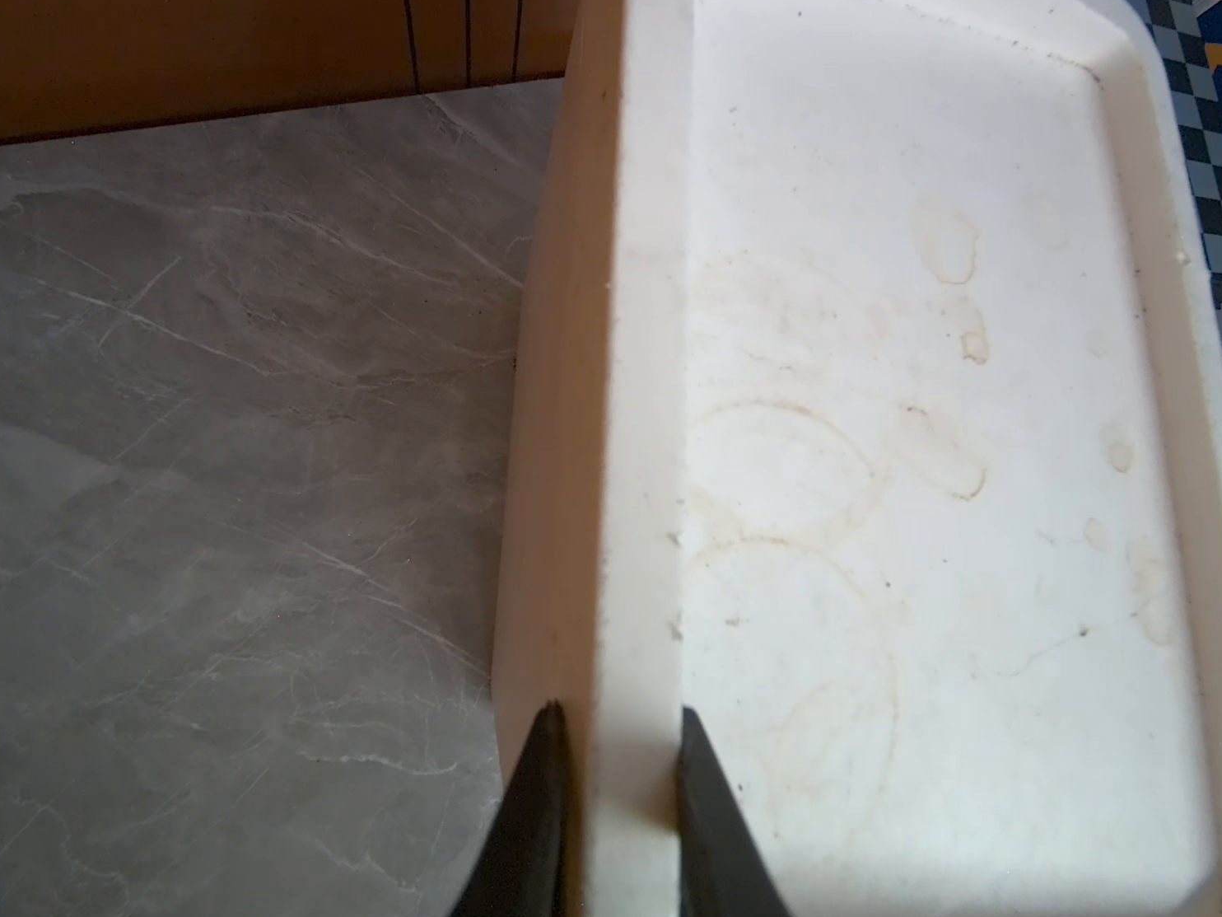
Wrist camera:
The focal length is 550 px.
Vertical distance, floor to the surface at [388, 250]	0 centimetres
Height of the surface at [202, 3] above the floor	6 centimetres
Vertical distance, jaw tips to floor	26 centimetres
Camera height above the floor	36 centimetres
